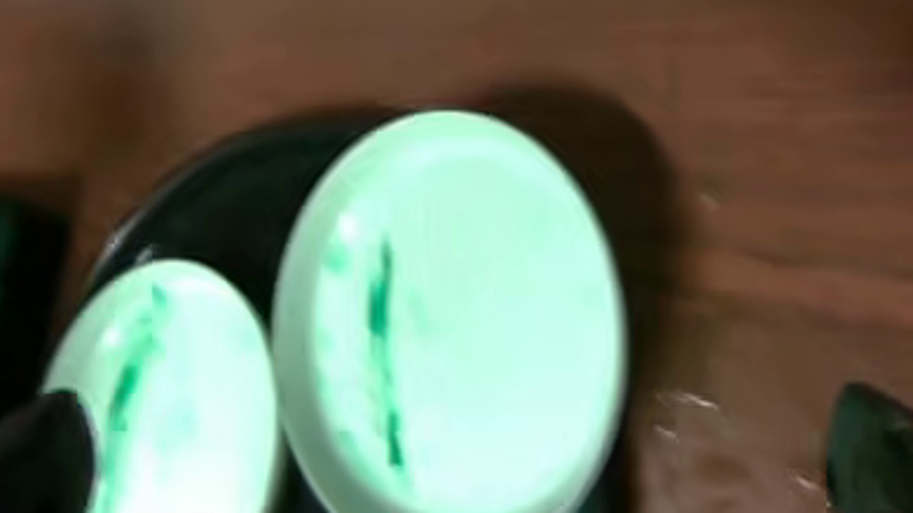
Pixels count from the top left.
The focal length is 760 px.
Input: How far off is the white plate at (448, 308) from the hand's fingertips in centimeters? Reply in plain English.
Output: The gap from the gripper tips to the white plate at (448, 308) is around 24.4 cm.
